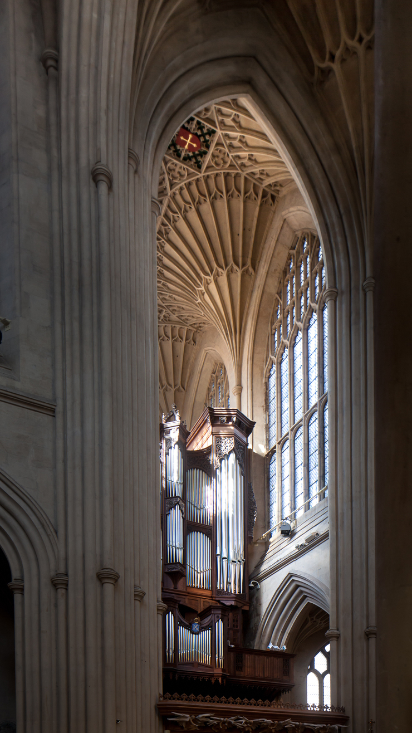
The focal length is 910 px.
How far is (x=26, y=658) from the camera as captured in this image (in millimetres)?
9273

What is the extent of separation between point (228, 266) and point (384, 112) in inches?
613

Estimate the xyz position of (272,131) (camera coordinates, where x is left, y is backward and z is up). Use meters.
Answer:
(-1.12, -15.39, 3.96)

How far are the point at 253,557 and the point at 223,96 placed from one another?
28.4 feet

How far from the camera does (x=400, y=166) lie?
14.9ft

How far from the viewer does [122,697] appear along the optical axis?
9625 millimetres

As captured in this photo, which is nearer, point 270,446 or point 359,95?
point 359,95

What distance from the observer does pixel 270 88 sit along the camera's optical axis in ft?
49.3

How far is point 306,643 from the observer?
17219 millimetres

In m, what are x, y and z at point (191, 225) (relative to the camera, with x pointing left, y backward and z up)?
(0.32, -19.77, 3.04)

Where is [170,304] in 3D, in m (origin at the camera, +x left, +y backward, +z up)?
(0.86, -21.97, 1.48)

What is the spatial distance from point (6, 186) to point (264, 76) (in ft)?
18.5

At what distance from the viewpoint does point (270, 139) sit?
15.8 m

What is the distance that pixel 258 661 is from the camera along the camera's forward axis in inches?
553

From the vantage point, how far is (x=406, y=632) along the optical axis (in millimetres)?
3943

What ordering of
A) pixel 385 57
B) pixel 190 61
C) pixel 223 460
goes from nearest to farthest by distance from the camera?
pixel 385 57, pixel 190 61, pixel 223 460

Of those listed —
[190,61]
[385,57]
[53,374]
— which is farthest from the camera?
[190,61]

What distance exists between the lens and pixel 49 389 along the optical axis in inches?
415

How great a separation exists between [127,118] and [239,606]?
880 centimetres

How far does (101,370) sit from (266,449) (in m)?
8.82

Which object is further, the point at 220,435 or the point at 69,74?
the point at 220,435

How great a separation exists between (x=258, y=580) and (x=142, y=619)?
6.99 m

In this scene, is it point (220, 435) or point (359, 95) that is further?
point (220, 435)
